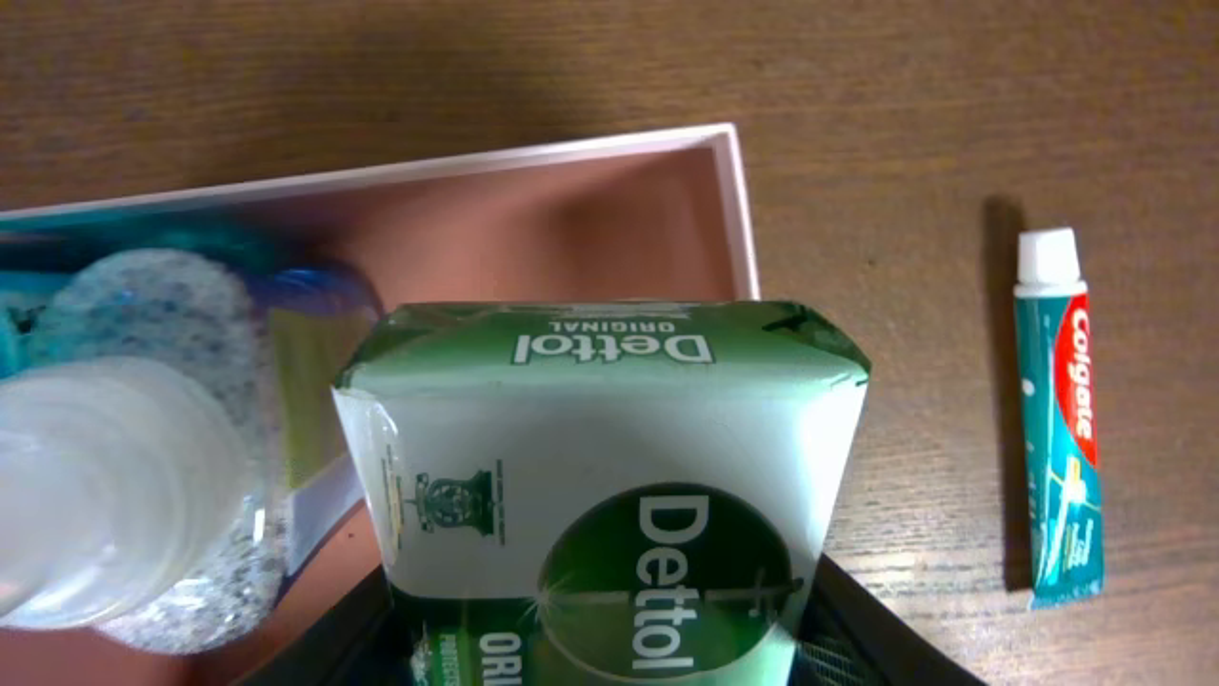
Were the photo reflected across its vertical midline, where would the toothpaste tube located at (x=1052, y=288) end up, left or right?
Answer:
Left
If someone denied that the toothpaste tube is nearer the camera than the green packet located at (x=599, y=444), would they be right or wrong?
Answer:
Right
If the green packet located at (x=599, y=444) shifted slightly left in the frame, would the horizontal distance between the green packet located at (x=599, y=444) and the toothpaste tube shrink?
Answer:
No
